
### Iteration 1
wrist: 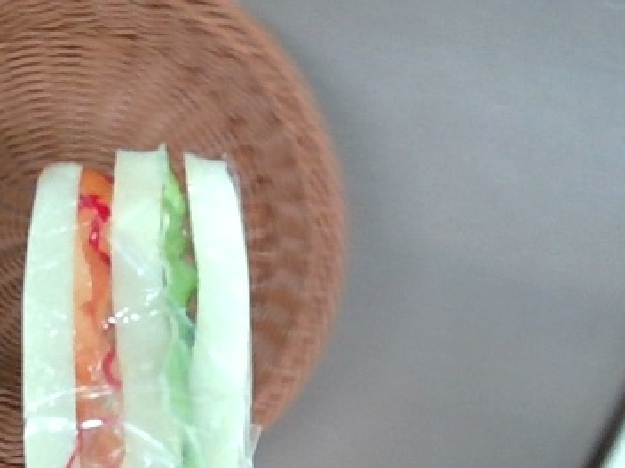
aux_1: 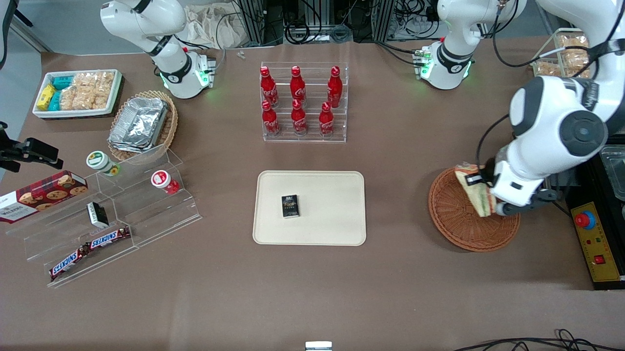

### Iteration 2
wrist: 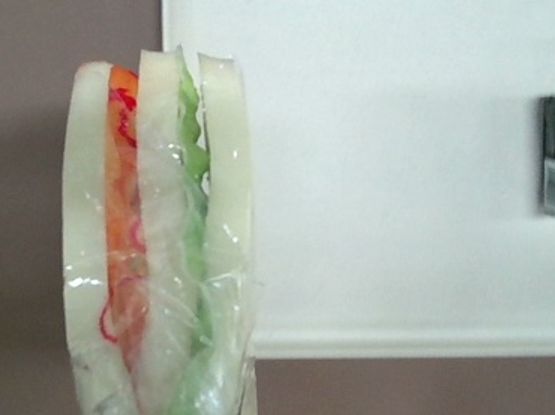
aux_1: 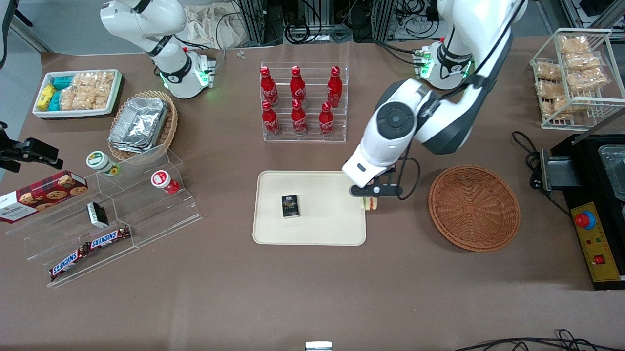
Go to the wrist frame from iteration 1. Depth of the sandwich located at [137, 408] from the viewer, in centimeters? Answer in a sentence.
That's 13.7 cm.
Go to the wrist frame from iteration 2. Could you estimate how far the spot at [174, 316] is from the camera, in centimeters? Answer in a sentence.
I'd say 13.6 cm.
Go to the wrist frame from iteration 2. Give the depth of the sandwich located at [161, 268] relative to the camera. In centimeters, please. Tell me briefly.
Looks like 14.1 cm.
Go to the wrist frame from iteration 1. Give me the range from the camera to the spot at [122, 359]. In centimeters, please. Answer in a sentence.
Its depth is about 14.2 cm.
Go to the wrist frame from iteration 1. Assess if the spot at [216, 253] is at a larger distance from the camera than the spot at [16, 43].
No.
